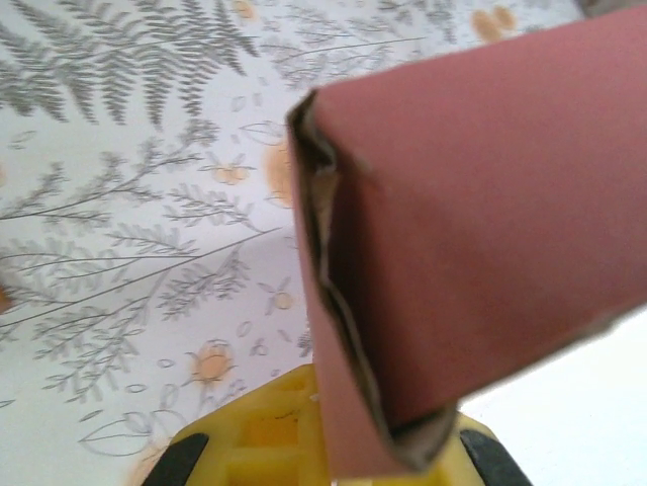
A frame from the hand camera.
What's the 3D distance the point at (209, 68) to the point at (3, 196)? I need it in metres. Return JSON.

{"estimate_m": 0.129}

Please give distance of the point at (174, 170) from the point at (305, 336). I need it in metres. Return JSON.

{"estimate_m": 0.113}

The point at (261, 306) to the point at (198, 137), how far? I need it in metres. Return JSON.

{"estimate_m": 0.101}

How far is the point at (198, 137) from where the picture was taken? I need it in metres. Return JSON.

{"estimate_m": 0.221}

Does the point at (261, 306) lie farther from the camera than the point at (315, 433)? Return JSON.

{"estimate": true}

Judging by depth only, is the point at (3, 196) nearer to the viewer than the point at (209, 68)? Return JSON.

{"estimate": true}

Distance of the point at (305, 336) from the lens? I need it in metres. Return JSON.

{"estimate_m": 0.214}

